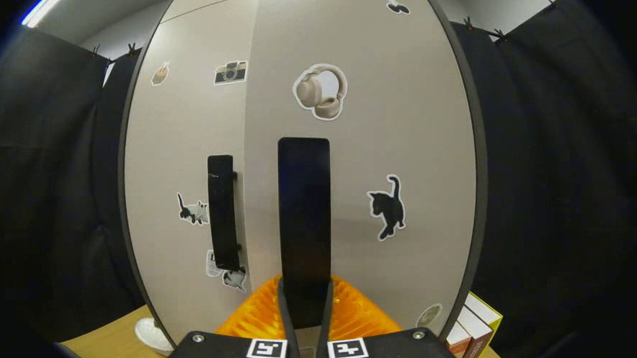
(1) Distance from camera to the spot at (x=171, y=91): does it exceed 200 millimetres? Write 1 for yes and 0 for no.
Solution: 1
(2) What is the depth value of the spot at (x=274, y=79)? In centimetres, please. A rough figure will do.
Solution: The distance between the lens and the spot at (x=274, y=79) is 18 centimetres.
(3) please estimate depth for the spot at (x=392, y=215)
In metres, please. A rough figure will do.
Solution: Relative to the camera, the spot at (x=392, y=215) sits at a depth of 0.20 metres.
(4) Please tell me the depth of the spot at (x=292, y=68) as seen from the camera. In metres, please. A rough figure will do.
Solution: In this image, the depth of the spot at (x=292, y=68) is roughly 0.18 metres.
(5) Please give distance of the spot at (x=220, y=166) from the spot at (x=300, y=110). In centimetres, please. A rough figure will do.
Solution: The spot at (x=220, y=166) and the spot at (x=300, y=110) are 11 centimetres apart.
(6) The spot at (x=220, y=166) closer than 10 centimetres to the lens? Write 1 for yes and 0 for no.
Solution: 0
